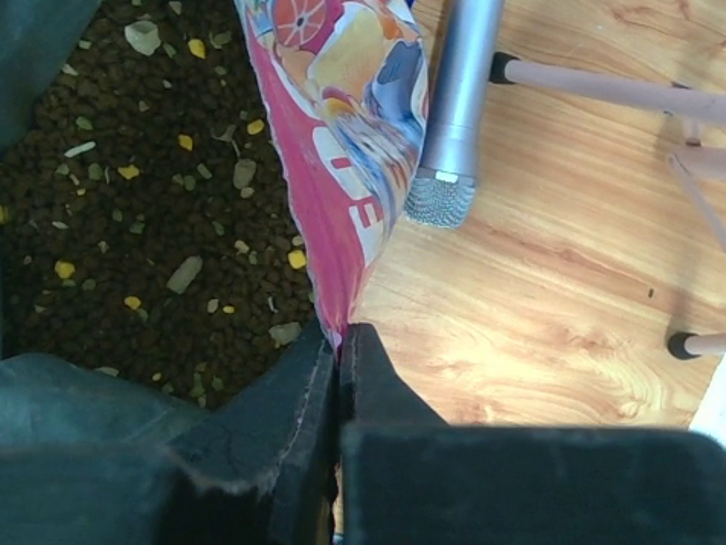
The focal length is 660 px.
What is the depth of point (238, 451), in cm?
7.6
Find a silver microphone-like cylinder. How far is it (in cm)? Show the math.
Position in the image: (440, 196)
Endpoints: (441, 49), (492, 59)
Span in the image = sqrt((492 - 441)**2 + (59 - 49)**2) = 52 px
True span ~ 3.2 cm
Distance = focal length * true span / span in the image = 660 * 3.2 / 52 = 40.6 cm
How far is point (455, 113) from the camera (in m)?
0.402
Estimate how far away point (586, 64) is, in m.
0.436
